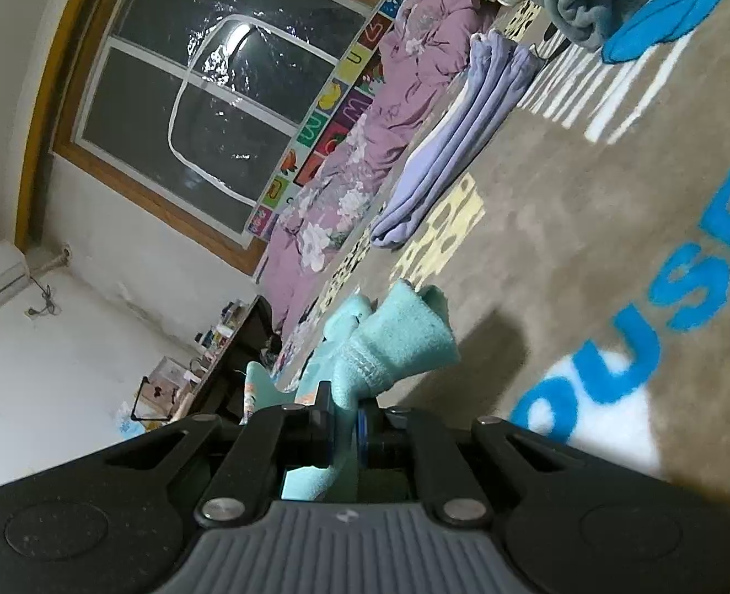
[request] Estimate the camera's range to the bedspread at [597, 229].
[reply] Approximately 14.1 centimeters.
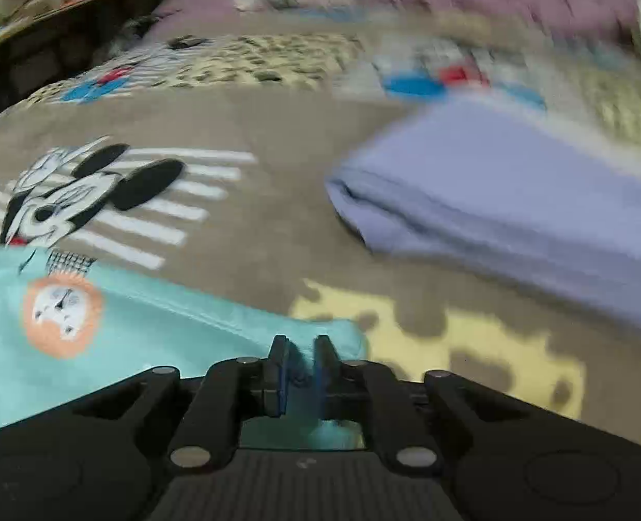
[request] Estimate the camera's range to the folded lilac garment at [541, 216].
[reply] Approximately 16.9 centimeters.
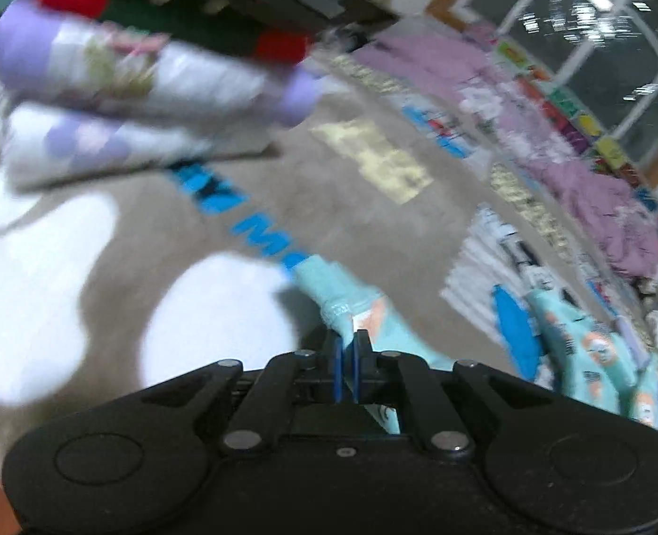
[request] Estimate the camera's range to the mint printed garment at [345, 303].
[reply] Approximately 16.6 centimeters.
